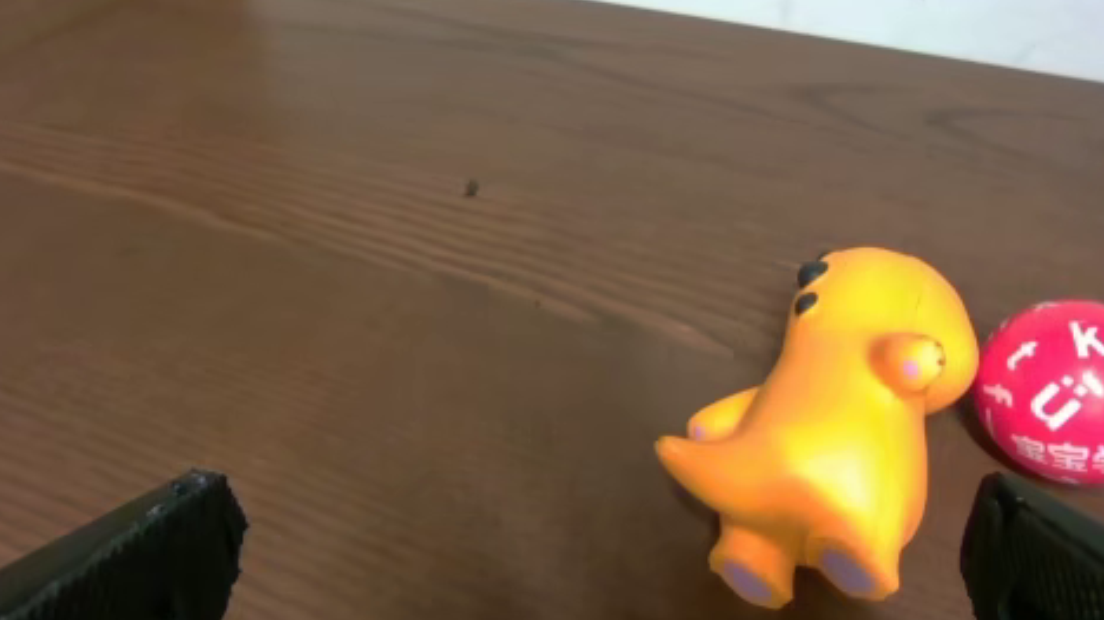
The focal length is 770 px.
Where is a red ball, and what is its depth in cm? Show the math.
Location: (1079, 383)
Edge pixels: (1058, 480), (1102, 304)
Size in the image = sqrt((1102 - 1058)^2 + (480 - 304)^2) = 181 px
Physical size ≈ 6.2 cm
Depth = focal length * physical size / size in the image = 770 * 6.2 / 181 = 26.4 cm
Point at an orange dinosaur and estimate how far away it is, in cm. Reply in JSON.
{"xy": [800, 458], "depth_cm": 21.0}
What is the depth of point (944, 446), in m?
0.290
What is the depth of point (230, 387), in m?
0.299
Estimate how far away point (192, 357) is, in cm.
31.1
